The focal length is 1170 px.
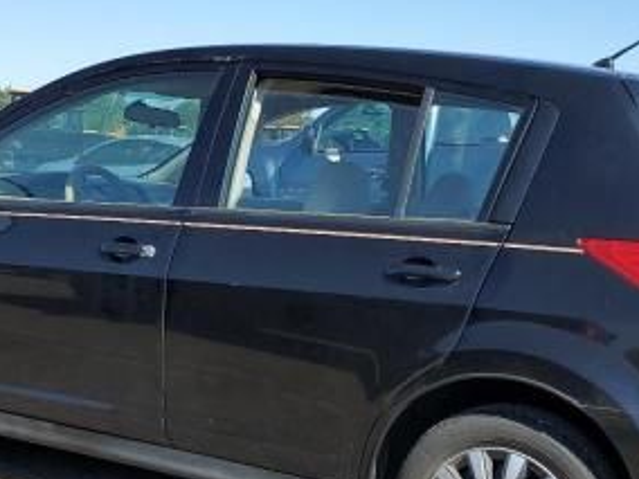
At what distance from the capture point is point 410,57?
3808 millimetres

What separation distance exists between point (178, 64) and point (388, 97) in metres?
0.87

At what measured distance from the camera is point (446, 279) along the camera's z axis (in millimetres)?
3437

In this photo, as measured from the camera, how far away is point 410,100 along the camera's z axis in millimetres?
3730

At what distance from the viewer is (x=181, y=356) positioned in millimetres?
3872

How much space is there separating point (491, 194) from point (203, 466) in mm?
1322

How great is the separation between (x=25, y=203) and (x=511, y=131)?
1.88 metres

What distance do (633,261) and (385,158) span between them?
2.83 ft

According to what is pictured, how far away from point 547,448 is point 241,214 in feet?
4.19

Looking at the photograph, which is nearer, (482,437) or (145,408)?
(482,437)

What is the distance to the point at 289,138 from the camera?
3948 mm

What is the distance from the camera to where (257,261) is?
3762 mm

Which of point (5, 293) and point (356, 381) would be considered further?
point (5, 293)

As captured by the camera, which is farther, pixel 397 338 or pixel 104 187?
pixel 104 187

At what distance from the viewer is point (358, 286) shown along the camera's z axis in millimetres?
3543

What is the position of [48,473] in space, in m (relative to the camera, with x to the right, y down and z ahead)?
(-1.11, 0.95, 4.71)

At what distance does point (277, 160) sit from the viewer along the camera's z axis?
13.0 ft

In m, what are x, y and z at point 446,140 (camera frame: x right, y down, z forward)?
(0.39, -0.30, 3.65)

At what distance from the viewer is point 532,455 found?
3310 millimetres

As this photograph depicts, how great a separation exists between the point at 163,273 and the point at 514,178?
47.8 inches

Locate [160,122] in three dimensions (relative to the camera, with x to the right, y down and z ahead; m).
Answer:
(-0.57, -0.41, 4.22)
